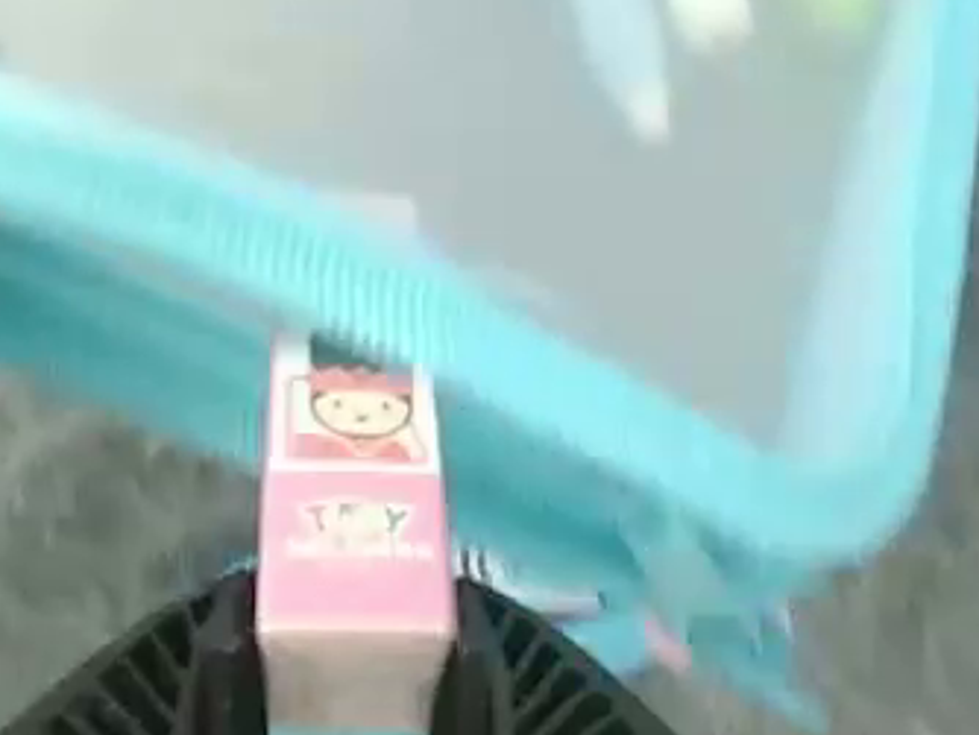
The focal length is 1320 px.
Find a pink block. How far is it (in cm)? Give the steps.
Pixel: (356, 475)
Edges: (354, 370), (354, 727)
Size in the image = 727 - 370 = 357 px
Actual size ~ 3.6 cm
Depth = focal length * actual size / size in the image = 1320 * 3.6 / 357 = 13.3 cm
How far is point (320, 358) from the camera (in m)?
0.137
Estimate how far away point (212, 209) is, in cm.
13.8
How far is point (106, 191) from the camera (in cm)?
13.7
